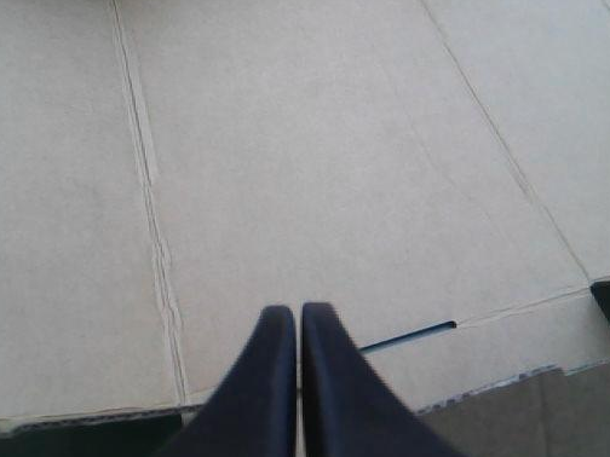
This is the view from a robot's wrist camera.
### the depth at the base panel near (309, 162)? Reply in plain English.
From where the picture was taken, the base panel near (309, 162) is about 306 millimetres away.

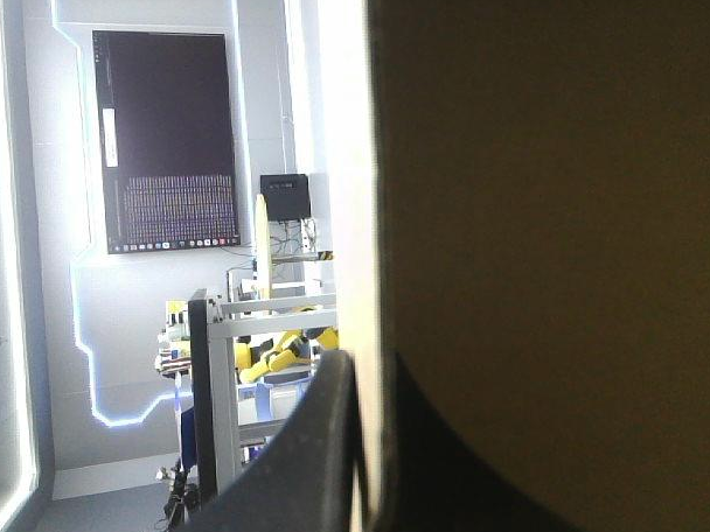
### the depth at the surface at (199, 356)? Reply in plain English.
From where the picture was taken, the surface at (199, 356) is about 1391 millimetres away.

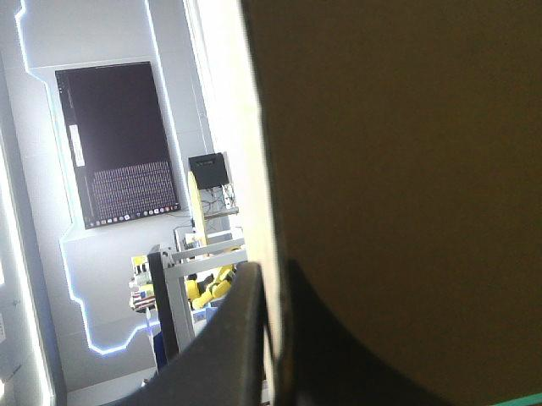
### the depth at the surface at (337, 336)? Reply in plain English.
From where the picture was taken, the surface at (337, 336) is about 78 millimetres away.

